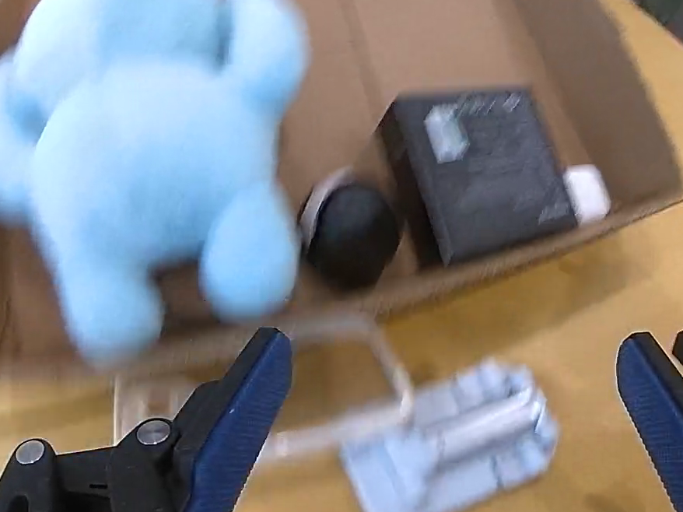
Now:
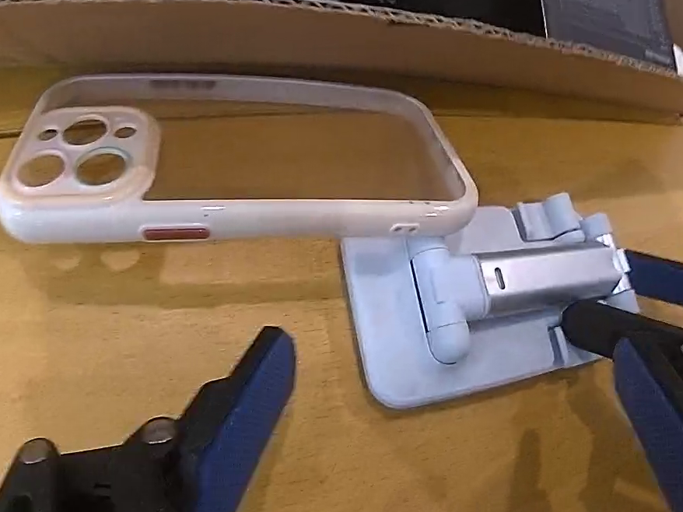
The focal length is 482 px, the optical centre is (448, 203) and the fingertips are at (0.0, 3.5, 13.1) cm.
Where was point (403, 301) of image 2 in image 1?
[383, 470]
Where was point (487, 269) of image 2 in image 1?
[432, 441]
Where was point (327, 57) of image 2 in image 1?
[293, 323]
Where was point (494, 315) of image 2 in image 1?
[447, 466]
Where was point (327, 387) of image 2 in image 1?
out of view
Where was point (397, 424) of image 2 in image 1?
out of view
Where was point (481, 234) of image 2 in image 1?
[429, 410]
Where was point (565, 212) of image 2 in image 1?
[492, 374]
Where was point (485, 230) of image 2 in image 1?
[432, 407]
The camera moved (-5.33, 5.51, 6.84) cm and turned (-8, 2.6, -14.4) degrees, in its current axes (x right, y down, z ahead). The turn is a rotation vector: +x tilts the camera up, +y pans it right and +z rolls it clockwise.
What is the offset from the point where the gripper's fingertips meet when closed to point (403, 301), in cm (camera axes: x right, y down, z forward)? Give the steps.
Match in image 1: (383, 470)
Lens distortion: too large to triangulate
Depth by eye ≈ 14.1 cm
Right of the camera = (x − centre x) × depth / focal length = (403 − 448) × 14.1 / 482 = -1.3 cm
Down from the camera = (y − centre y) × depth / focal length = (301 − 203) × 14.1 / 482 = 2.9 cm
From the fingertips = (right, down, depth) − fingertips = (-1.3, 2.9, 14.1) − (0.0, 3.5, 13.1) = (-1.3, -0.6, 1.0) cm
Would closing now pinch that exact spot? maybe
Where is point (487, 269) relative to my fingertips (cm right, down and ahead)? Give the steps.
Match in image 1: (432, 441)
Lens distortion: too large to triangulate
Depth by eye ≈ 14.7 cm
Right of the camera = (x − centre x) × depth / focal length = (487 − 448) × 14.7 / 482 = 1.2 cm
Down from the camera = (y − centre y) × depth / focal length = (269 − 203) × 14.7 / 482 = 2.0 cm
From the fingertips = (right, down, depth) − fingertips = (1.2, 2.0, 14.7) − (0.0, 3.5, 13.1) = (1.2, -1.5, 1.6) cm
Would closing now pinch that exact spot? no
